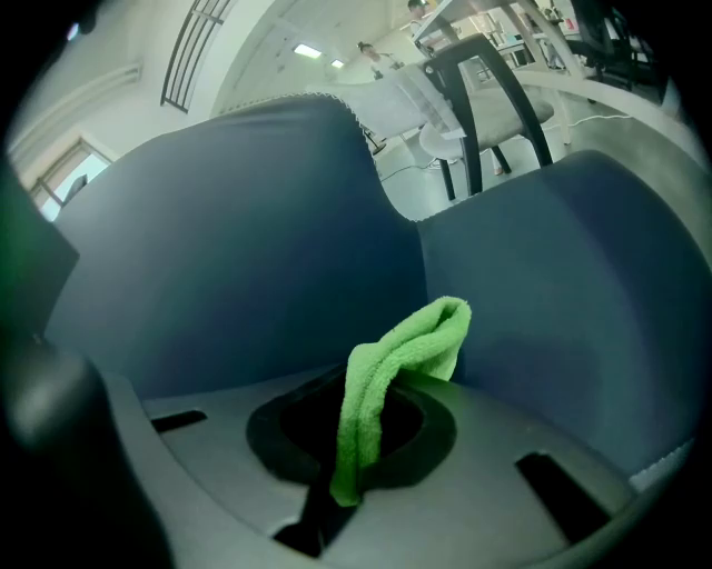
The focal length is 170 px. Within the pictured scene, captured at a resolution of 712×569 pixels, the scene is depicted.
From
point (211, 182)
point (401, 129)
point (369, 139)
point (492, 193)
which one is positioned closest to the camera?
point (211, 182)

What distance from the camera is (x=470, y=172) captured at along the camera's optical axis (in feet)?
0.995

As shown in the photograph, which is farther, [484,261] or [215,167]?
[484,261]

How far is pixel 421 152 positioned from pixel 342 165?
1590 mm

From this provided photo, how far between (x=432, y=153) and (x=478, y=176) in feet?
0.531

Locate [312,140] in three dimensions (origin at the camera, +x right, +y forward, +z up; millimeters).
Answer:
(-51, 158, 165)

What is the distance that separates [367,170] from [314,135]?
0.269 ft

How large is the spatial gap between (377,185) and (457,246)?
139mm

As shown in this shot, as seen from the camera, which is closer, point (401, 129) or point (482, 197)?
point (482, 197)

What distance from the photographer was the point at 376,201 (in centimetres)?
20.7

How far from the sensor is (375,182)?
0.690 ft

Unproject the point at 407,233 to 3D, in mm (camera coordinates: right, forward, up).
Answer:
(75, 233, 70)

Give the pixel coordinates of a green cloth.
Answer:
(373, 389)

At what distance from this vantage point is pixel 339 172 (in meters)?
0.179

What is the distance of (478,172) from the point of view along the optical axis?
296mm

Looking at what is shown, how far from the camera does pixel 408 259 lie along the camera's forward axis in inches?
8.63

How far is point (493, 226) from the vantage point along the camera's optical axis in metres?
0.183

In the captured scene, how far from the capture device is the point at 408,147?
1501 mm
